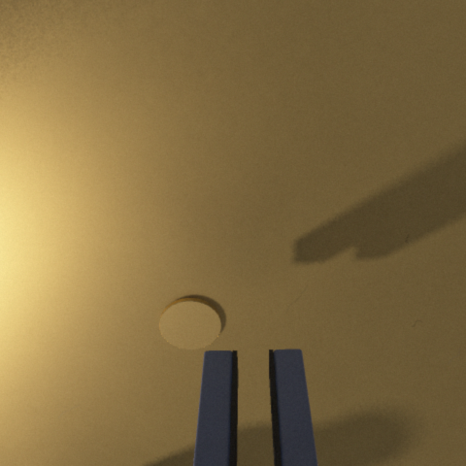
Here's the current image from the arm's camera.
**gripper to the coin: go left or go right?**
left

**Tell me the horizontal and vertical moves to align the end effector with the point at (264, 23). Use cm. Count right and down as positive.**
(0.3, -8.8)

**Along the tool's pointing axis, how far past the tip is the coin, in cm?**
2.8

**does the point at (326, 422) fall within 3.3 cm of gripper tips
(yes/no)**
no

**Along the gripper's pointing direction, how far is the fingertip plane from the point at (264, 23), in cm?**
3.4

